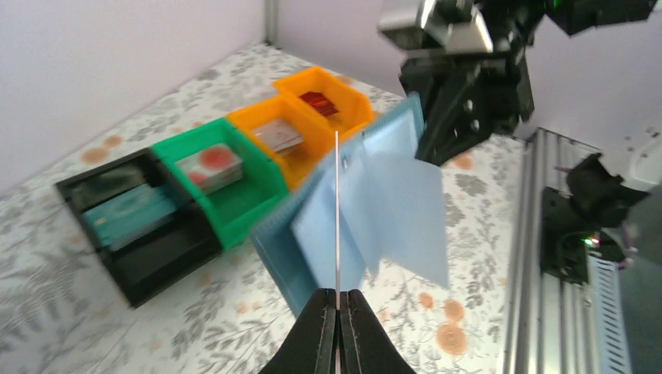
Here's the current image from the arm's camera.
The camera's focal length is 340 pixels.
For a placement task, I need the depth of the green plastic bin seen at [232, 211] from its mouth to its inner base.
8 cm.
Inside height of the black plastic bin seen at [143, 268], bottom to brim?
8 cm.
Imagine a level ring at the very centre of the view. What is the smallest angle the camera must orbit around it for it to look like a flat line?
48°.
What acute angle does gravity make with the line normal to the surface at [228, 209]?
1°.
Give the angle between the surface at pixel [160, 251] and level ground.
0°.
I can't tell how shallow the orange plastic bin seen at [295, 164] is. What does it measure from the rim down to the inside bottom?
8 cm.
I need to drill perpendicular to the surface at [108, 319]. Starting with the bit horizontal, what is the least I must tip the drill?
90°.
